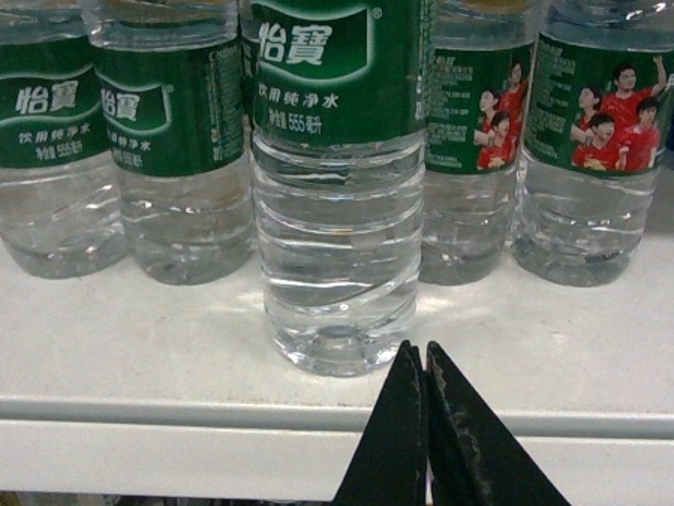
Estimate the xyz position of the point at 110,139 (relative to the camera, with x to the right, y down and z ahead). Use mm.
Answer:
(-100, -50, 266)

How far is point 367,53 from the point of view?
0.558 feet

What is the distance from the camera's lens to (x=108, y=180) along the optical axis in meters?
0.290

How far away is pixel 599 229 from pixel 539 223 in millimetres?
27

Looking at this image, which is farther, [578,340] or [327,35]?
[578,340]

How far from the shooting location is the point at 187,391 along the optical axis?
0.780 feet

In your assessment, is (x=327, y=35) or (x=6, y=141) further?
(x=6, y=141)

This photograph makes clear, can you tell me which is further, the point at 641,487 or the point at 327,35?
the point at 641,487

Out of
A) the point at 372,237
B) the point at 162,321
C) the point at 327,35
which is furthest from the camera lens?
the point at 162,321

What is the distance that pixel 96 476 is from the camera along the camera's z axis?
0.235 metres

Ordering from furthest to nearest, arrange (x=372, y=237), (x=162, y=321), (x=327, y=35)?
(x=162, y=321), (x=372, y=237), (x=327, y=35)

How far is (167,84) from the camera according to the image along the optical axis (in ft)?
0.785

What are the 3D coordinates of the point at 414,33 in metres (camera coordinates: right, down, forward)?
(0.023, -0.065, 0.174)

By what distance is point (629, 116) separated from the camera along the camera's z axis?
0.240 metres

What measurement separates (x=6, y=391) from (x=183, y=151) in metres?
0.117

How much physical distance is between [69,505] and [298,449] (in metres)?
0.244

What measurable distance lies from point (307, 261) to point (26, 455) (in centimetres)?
13.1

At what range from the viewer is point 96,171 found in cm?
28.4

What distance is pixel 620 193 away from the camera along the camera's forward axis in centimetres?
26.3

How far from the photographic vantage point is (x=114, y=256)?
311 millimetres

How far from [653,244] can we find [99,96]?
0.297 meters

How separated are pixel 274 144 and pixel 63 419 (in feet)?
0.451

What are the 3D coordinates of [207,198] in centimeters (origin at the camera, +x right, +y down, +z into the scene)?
(-5.8, -2.5, 27.3)
